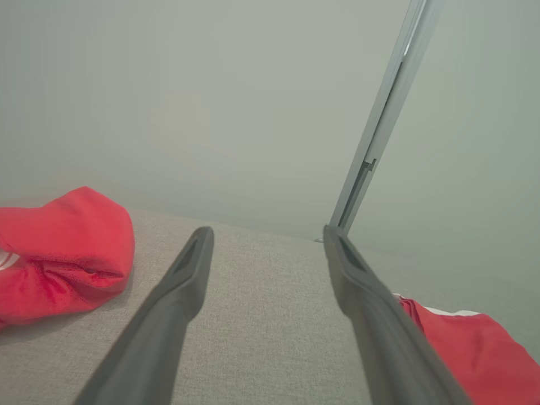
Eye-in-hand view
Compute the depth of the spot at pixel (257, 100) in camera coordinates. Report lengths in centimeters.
About 66.0 cm from the camera.

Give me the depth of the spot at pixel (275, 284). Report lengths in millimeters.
Estimated at 343 mm.

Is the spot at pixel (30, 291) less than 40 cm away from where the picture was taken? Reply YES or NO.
YES.

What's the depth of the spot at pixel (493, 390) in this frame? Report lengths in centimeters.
Roughly 20.3 cm.

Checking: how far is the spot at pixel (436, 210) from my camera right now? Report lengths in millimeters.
I'd say 806 mm.

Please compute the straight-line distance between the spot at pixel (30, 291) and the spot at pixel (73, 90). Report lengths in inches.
Close to 22.4 in.

